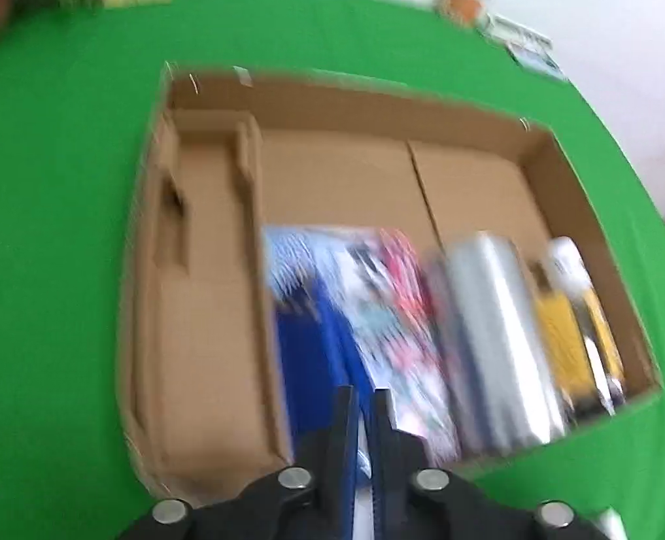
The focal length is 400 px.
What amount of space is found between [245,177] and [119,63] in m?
0.284

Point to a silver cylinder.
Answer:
(497, 336)

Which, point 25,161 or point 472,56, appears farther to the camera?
point 472,56

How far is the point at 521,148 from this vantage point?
44.4 cm

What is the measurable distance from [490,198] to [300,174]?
0.687 ft

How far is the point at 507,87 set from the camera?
1.992 feet

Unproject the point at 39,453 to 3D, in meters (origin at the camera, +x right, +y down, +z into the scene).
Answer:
(-0.193, 0.114, 0.189)

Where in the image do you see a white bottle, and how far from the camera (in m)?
(567, 258), 0.344 m

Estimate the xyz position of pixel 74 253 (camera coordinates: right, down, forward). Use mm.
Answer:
(-198, -15, 262)

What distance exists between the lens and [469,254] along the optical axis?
275 mm

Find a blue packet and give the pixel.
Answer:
(309, 355)

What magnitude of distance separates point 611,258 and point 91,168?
51.0 centimetres

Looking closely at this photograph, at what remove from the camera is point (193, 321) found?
0.215 meters

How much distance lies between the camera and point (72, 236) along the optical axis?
26.9 centimetres

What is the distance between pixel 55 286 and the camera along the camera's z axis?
24.7 centimetres

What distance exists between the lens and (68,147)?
1.005 ft

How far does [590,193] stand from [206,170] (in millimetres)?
545

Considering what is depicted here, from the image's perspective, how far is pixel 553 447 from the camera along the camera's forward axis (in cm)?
31.6

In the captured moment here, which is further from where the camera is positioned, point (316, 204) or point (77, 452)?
point (316, 204)

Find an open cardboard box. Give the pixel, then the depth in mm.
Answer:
[203,297], 224 mm

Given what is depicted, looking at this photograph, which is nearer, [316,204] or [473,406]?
[473,406]

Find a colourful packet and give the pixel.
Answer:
(397, 311)
